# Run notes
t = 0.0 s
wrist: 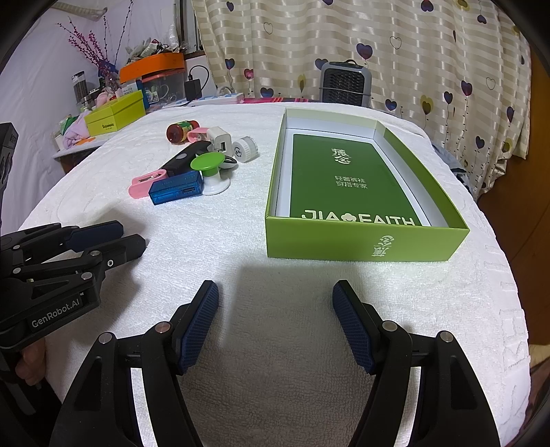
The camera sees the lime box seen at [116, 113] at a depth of 46.3cm.
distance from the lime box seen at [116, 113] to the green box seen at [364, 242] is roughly 77.2cm
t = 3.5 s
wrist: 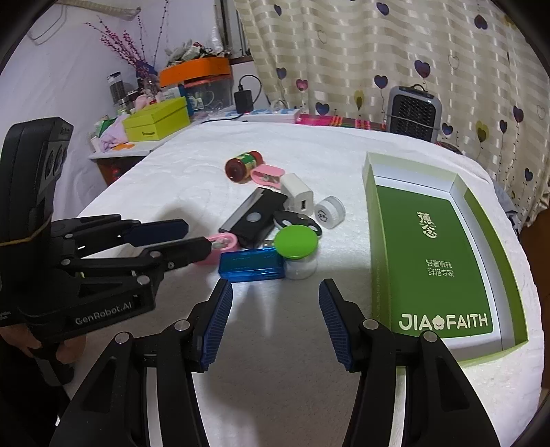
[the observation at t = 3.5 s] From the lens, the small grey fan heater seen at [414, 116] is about 30.2cm away.
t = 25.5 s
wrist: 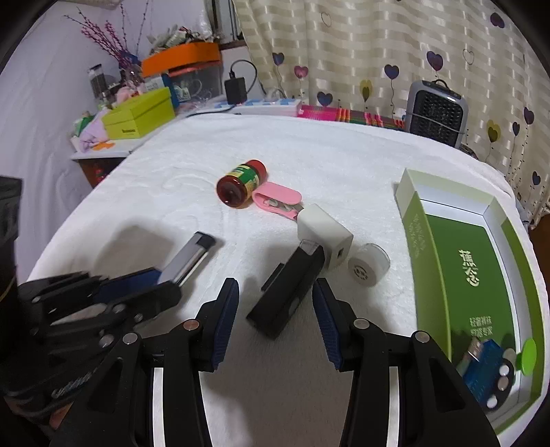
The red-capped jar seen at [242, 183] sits 18.0cm from the camera.
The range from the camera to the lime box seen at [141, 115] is 42.4cm.
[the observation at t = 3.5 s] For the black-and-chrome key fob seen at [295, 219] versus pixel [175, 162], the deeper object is pixel [175, 162].
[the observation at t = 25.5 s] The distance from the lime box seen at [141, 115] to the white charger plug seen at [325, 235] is 58.0cm.
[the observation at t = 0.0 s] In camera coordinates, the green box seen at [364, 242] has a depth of 11.7cm.
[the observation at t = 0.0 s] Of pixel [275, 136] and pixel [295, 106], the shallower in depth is pixel [275, 136].
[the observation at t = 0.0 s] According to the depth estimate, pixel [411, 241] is 11.3cm from the camera.
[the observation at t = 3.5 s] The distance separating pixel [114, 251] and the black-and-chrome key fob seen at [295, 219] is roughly 21.7cm.
